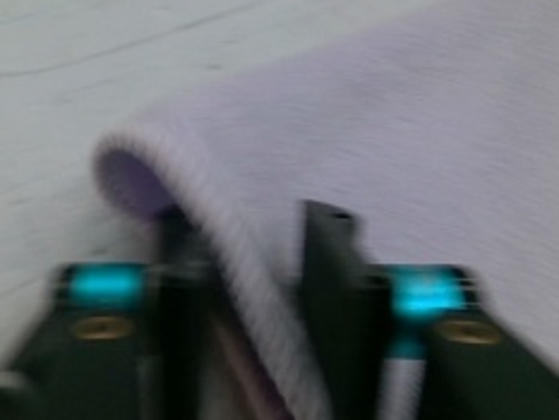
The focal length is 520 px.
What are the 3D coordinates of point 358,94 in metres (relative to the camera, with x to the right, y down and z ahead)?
(0.020, -0.030, 0.142)

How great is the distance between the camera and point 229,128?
0.121 m

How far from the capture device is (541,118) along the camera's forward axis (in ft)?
0.523

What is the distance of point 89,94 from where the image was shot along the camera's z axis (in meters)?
0.134

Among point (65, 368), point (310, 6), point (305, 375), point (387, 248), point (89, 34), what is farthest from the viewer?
point (310, 6)

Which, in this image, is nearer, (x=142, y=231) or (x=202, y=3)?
(x=142, y=231)

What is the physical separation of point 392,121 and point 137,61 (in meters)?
0.072

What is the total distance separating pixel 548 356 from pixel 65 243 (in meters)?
0.099

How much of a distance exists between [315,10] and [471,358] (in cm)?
13.5

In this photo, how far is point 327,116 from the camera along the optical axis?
5.27 inches

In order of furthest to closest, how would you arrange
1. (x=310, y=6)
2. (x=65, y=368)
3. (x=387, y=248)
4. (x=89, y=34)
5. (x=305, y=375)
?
(x=310, y=6) > (x=89, y=34) > (x=387, y=248) > (x=305, y=375) > (x=65, y=368)

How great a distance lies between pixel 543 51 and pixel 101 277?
16.5 cm

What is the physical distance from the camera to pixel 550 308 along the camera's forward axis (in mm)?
110

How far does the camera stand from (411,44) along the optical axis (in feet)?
0.533

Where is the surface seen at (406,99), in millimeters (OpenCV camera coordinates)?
(34, -30, 148)

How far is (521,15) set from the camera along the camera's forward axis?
0.188 metres

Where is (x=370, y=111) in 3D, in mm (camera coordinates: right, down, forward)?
(23, -25, 141)

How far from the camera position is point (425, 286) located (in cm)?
7.8

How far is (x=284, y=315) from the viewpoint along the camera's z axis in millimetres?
88

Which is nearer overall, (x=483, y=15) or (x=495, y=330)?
(x=495, y=330)

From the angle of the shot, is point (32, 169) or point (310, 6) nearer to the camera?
point (32, 169)

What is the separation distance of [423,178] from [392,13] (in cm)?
7.7
